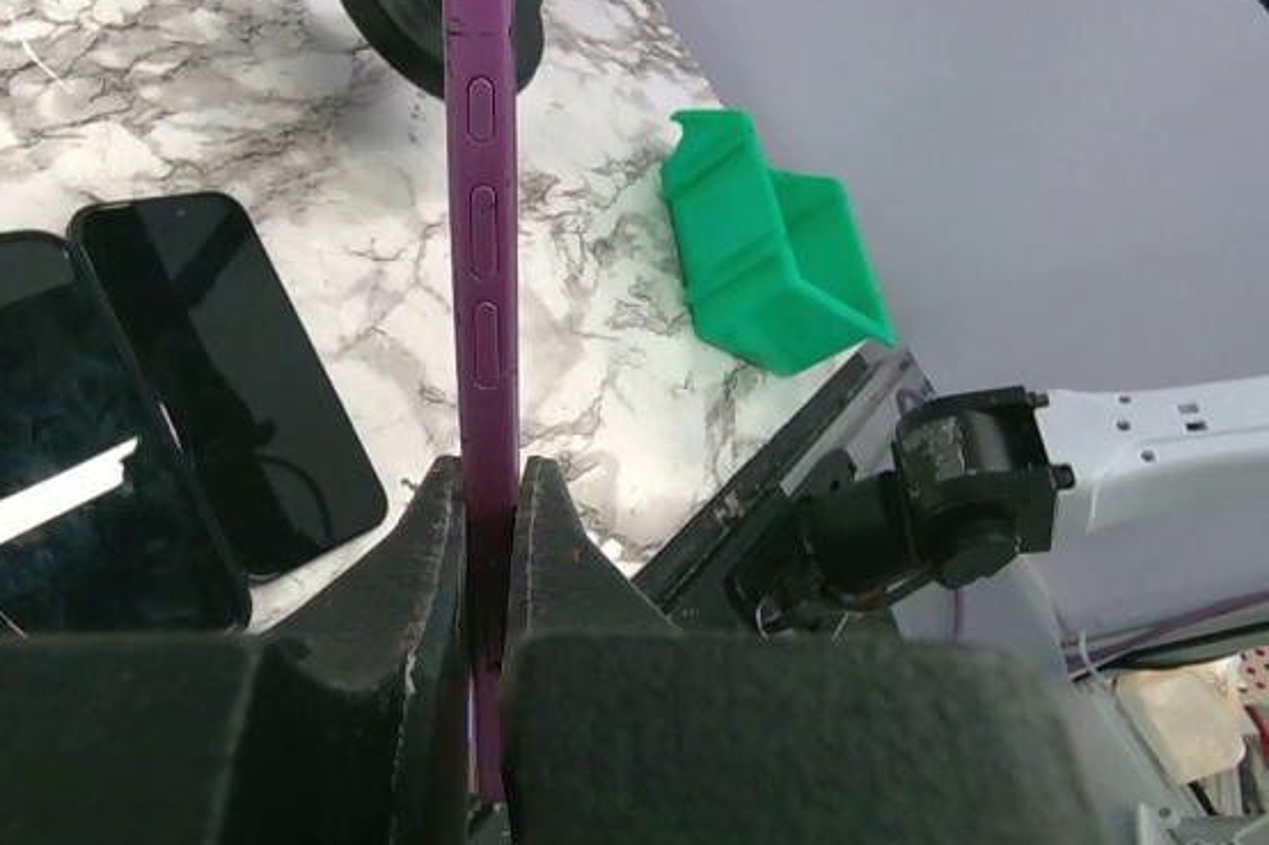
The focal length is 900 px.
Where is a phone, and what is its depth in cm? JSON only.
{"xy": [182, 266], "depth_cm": 32.9}
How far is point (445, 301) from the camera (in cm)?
43.2
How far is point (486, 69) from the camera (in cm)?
9.7
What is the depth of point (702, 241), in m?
0.59
